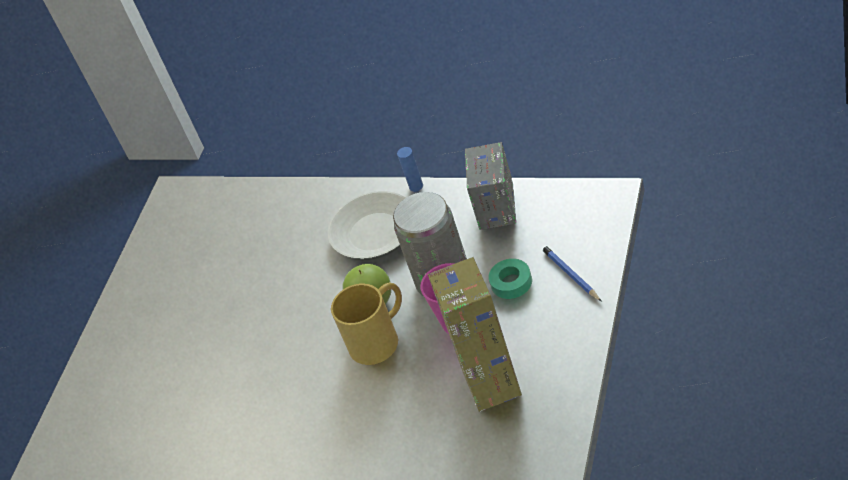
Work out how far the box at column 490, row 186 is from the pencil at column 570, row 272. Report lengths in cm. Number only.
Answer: 18
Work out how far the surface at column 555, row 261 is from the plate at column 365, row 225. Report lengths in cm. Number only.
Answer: 33
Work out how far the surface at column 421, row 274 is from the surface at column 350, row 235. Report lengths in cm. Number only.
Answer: 22
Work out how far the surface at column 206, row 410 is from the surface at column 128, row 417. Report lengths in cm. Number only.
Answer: 12
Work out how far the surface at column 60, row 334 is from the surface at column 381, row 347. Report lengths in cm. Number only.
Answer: 147
